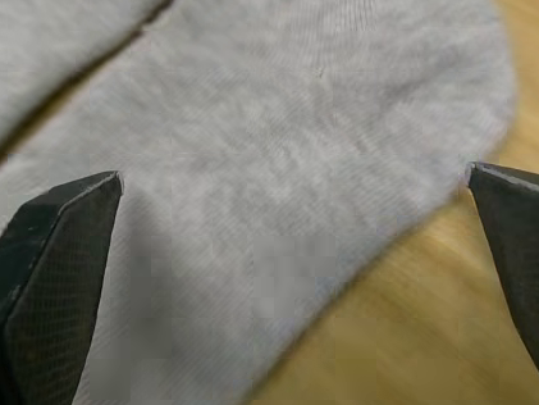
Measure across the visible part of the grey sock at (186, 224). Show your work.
True size ≈ 8.2 cm
Edge pixels: (71, 104), (294, 337)
Size in the image = √((294 - 71)² + (337 - 104)²) = 323 px
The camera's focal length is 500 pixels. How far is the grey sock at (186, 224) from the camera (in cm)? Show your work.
Distance = focal length × true size / size in the image = 500 × 8.2 / 323 = 12.7 cm
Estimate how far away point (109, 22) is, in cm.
14.4
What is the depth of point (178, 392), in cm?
10.5
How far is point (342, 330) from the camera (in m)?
0.113
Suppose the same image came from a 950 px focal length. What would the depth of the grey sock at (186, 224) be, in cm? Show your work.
Distance = focal length × true size / size in the image = 950 × 8.2 / 323 = 24.1 cm
